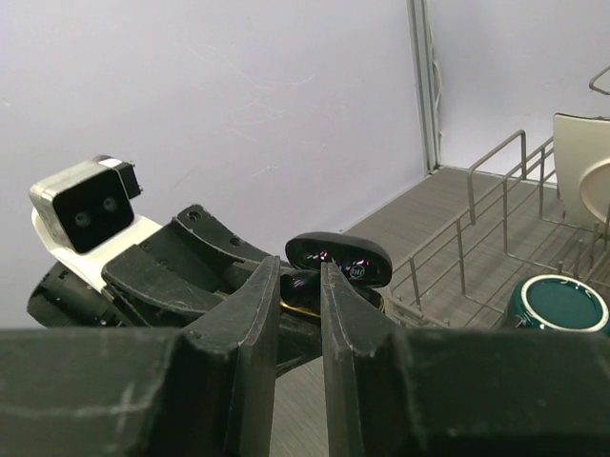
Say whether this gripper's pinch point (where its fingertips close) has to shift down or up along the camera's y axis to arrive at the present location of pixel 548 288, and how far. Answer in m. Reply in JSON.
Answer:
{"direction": "down", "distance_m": 0.040}

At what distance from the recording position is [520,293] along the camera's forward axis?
35.4 centimetres

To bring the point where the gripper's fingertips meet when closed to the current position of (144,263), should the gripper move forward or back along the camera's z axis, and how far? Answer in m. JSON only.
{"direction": "forward", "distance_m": 0.046}

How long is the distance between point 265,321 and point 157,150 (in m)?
0.561

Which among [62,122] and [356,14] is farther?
[356,14]

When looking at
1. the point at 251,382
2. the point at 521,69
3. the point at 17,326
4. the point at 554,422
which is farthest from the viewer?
the point at 521,69

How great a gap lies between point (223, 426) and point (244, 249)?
0.514ft

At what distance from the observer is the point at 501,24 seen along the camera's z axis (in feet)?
2.245

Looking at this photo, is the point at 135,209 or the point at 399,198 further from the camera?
the point at 399,198

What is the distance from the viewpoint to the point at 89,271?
8.03 inches

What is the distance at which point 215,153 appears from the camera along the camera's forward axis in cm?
64.0

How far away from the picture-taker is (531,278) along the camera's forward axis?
36.4cm

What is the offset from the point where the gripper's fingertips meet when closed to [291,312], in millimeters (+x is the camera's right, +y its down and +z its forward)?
(-4, 19, 15)

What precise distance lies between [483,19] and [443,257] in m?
0.468

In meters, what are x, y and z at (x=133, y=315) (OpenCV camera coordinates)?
(-0.092, 0.047, 0.198)

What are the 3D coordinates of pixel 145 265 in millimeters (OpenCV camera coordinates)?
(-84, 19, 195)

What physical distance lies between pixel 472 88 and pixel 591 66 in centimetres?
22.1

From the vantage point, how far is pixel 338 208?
83.6cm

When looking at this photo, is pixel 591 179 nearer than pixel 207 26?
Yes

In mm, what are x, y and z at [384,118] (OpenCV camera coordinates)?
(174, -245, 832)

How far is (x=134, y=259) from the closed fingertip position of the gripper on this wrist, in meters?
0.098

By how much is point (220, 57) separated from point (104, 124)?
0.681 ft

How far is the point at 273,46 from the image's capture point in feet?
2.102

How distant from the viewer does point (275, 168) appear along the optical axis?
2.347ft

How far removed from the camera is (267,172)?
2.321 ft

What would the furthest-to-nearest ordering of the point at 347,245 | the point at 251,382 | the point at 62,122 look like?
the point at 62,122, the point at 347,245, the point at 251,382

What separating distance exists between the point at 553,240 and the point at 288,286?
0.578m
